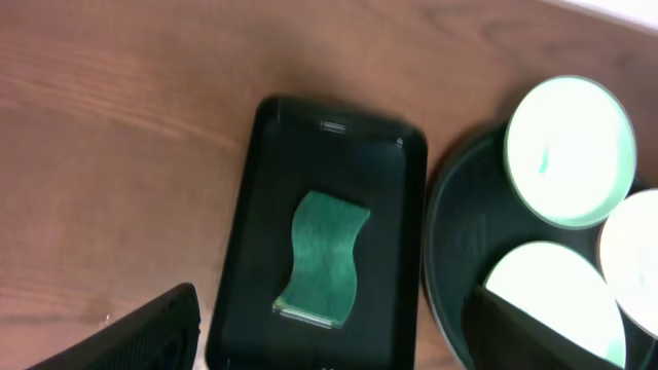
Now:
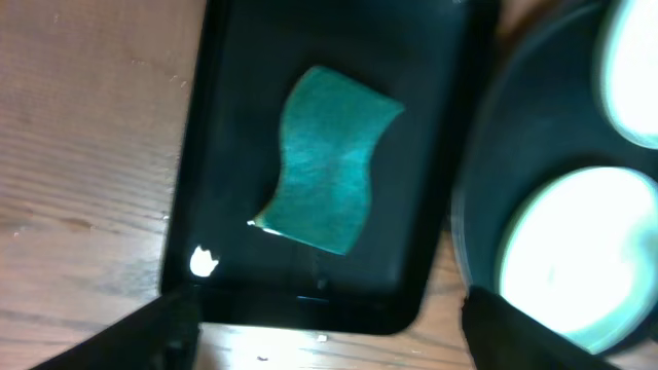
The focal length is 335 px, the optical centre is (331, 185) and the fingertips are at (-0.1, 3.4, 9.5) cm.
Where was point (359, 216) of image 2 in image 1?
[351, 292]
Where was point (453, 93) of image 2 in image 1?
[406, 200]
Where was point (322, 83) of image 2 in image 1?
[315, 201]
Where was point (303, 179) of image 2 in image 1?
[308, 268]
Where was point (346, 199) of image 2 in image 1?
[340, 280]
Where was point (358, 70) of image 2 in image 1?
[339, 192]
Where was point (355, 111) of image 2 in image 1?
[339, 217]
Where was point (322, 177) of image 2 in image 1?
[320, 265]
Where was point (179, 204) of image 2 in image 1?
[221, 293]
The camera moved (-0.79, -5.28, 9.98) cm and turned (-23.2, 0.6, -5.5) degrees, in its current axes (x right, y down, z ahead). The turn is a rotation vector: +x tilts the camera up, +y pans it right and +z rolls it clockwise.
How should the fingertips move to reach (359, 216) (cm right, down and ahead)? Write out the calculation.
Match in image 1: (351, 292)
Lens distortion: small
Corrected for the turn = (351, 292) rotated by (23.2, -0.6, 5.5) degrees = (343, 154)
Shift in y = 154 - 216 = -62 px
Pixels from centre = 154 - 185 = -31 px
Depth = (focal length · move down - pixels from centre · move ahead) / shift = (335 · (-5.28) - (-31) · 9.98) / (-62) = (-1768.8 - (-309.38)) / (-62) = -1459.42 / (-62) = 23.5 cm
Right of the camera = (x - centre x) · depth / focal length = (359 - 331) · 23.5 / 335 = 2.0 cm
Down from the camera = (y - centre y) · depth / focal length = (216 - 185) · 23.5 / 335 = 2.2 cm
Offset = (right, down, depth) - fingertips = (2.0, 2.2, 23.5) - (-0.1, 3.4, 9.5) = (2.1, -1.2, 14.0) cm
If I closed now, would that point be between the fingertips? no
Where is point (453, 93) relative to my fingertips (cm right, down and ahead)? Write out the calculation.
Match in image 1: (406, 200)
Lens distortion: small
Corrected for the turn = (406, 200) rotated by (23.2, -0.6, 5.5) degrees = (412, 67)
Shift in x = 412 - 453 = -41 px
Pixels from centre = 412 - 331 = 81 px
Depth = (focal length · move right - pixels from centre · move ahead) / shift = (335 · (-0.79) - 81 · 9.98) / (-41) = (-264.65 - 808.38) / (-41) = -1073.03 / (-41) = 26.2 cm
Right of the camera ≈ 9.6 cm
Down from the camera ≈ -7.3 cm
Offset = (right, down, depth) - fingertips = (9.6, -7.3, 26.2) - (-0.1, 3.4, 9.5) = (9.7, -10.7, 16.7) cm
If I closed now, would that point be between the fingertips? no
